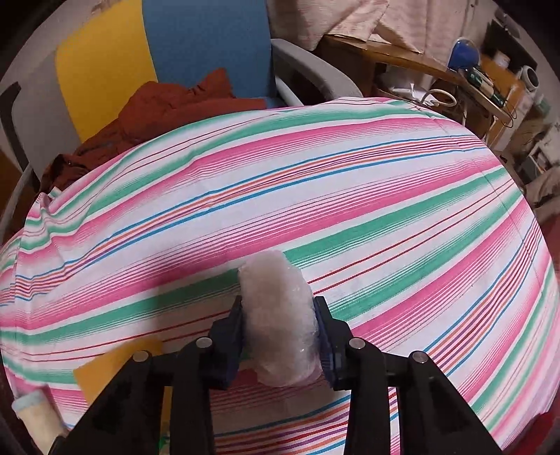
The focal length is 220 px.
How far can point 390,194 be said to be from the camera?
0.153 metres

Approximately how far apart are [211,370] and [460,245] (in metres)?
0.193

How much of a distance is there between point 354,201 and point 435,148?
15.2 cm

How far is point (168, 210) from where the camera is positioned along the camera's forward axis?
151 millimetres

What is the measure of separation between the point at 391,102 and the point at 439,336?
0.298 m

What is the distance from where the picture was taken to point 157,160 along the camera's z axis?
0.171 meters

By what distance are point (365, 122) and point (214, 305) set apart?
22.8cm

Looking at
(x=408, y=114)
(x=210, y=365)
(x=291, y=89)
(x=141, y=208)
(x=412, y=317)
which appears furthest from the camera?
(x=291, y=89)

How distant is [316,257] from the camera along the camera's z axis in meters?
0.134

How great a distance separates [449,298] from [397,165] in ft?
0.407

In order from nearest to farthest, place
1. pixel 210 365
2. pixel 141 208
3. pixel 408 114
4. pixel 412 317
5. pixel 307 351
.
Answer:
pixel 210 365, pixel 307 351, pixel 412 317, pixel 141 208, pixel 408 114

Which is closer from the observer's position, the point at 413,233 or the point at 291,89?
the point at 413,233

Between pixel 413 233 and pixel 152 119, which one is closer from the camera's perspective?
pixel 413 233

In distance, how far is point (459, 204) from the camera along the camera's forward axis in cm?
15.0

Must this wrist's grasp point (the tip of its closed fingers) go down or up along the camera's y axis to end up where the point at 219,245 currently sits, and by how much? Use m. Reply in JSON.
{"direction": "up", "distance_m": 0.035}

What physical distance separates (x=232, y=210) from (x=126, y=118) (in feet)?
0.728

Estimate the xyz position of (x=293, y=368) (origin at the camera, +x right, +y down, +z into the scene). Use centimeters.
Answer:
(0.6, 5.5, 8.4)

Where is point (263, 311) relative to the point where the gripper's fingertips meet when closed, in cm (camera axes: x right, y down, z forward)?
(-0.8, -0.8, -4.2)

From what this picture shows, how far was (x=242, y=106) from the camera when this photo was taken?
0.732 ft

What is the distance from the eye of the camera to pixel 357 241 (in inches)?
5.41

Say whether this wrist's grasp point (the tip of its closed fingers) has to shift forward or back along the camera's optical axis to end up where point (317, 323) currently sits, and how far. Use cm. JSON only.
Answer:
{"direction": "back", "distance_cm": 3.7}

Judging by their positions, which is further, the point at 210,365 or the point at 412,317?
the point at 412,317

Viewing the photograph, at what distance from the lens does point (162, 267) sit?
5.25 inches

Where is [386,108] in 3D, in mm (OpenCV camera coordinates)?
(137, -172, 209)

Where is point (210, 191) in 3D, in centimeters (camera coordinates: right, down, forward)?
(-5.3, -4.0, 15.6)

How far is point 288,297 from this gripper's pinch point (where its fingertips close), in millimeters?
42

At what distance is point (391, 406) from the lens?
8.8cm
